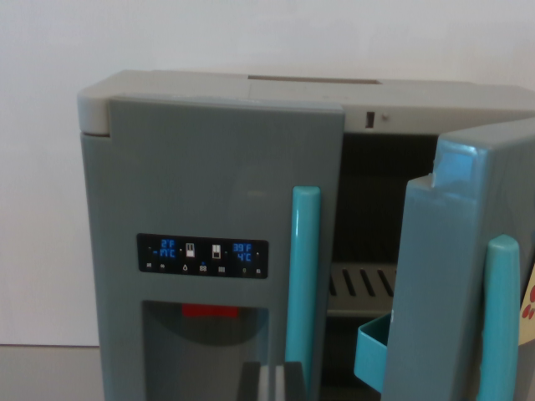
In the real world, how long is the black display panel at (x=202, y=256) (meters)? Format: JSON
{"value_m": 0.084}
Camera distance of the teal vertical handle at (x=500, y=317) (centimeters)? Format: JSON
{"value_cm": 26.7}
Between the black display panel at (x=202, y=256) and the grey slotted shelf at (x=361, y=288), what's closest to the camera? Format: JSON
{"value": "black display panel"}
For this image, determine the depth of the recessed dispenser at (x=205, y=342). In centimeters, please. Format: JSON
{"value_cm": 39.6}
